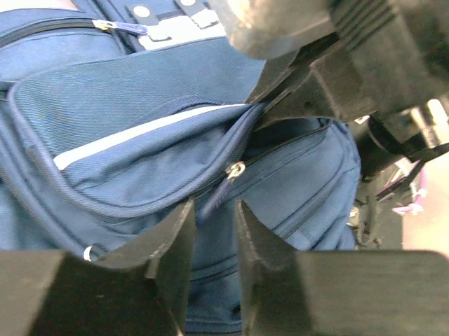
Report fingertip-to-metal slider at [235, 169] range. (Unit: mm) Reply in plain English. From the end effector fingertips to the metal slider at [235, 169] it is 25 mm.
